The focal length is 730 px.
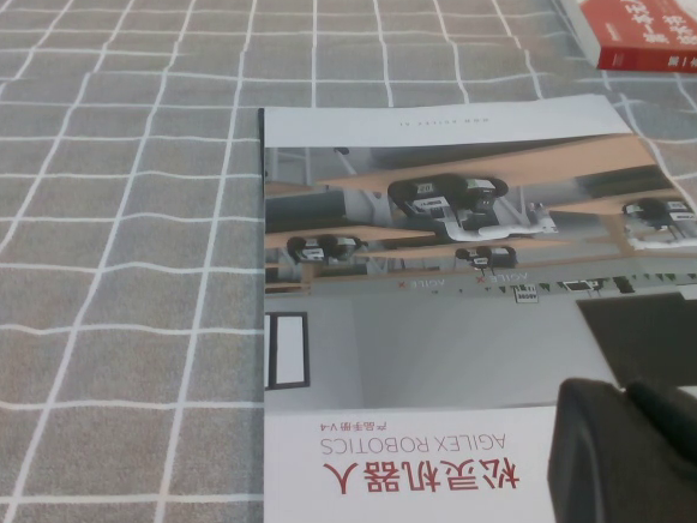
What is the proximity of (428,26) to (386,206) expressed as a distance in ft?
0.734

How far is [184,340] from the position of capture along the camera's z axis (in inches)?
11.99

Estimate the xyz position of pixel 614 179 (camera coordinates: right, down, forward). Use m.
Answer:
(0.135, -0.042, 0.374)

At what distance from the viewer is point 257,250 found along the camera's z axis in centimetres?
34.9

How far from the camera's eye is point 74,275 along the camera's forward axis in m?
0.339

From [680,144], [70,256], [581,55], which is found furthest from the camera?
[581,55]

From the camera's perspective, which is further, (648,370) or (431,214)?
(431,214)

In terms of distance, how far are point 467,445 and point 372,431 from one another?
0.110ft

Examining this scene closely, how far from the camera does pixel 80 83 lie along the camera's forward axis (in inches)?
18.89

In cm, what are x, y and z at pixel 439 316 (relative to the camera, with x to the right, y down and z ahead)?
(3.8, 2.3, 30.4)

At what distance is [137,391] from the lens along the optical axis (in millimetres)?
285

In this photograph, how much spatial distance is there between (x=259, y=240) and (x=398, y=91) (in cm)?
16.3

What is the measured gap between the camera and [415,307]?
309 mm

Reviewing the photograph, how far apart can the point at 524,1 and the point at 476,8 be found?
0.039 metres

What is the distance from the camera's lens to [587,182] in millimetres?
373

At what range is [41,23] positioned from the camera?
21.82 inches

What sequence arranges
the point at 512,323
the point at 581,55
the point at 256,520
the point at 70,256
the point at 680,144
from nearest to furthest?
the point at 256,520
the point at 512,323
the point at 70,256
the point at 680,144
the point at 581,55

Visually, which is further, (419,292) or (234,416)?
(419,292)

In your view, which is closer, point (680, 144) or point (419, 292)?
point (419, 292)

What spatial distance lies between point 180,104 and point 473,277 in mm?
233

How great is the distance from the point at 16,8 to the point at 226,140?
27.3 centimetres

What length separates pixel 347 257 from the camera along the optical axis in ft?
1.101

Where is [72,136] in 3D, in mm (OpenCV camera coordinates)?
(-162, -74, 432)
